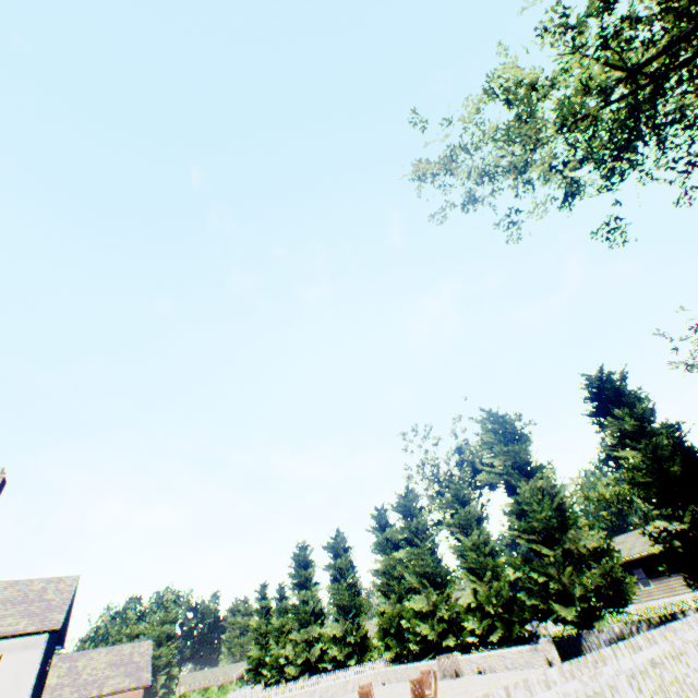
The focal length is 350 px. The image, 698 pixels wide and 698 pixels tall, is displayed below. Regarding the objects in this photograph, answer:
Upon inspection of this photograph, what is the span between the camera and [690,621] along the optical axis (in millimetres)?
7375

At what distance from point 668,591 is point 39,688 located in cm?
5148

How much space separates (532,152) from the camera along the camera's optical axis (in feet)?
38.8

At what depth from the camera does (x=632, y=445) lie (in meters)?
18.1

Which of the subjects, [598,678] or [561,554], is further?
[561,554]

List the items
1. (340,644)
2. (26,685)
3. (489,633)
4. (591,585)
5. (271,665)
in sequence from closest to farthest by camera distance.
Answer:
(591,585), (489,633), (26,685), (340,644), (271,665)

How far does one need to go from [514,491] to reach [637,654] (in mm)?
18340

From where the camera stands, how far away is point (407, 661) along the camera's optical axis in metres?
29.7

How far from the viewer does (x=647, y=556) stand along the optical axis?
32.1 metres

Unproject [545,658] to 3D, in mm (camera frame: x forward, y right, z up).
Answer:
(16141, 9104, -14300)

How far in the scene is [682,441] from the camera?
53.2ft

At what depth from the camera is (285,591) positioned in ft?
150

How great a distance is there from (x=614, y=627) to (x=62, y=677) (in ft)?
175

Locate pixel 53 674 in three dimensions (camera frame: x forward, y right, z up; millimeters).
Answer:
(37938, -32069, -35389)

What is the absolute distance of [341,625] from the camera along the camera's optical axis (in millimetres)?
30688

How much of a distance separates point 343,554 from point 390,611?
309 inches

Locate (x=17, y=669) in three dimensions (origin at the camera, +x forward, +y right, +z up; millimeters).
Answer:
(23156, -21962, -21239)

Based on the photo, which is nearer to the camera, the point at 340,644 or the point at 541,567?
the point at 541,567

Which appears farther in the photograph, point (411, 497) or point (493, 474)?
point (411, 497)

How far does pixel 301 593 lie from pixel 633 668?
136ft

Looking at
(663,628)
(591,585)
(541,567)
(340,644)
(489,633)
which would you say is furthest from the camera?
(340,644)

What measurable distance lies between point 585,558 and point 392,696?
1242 centimetres

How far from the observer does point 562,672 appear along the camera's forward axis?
5215 mm
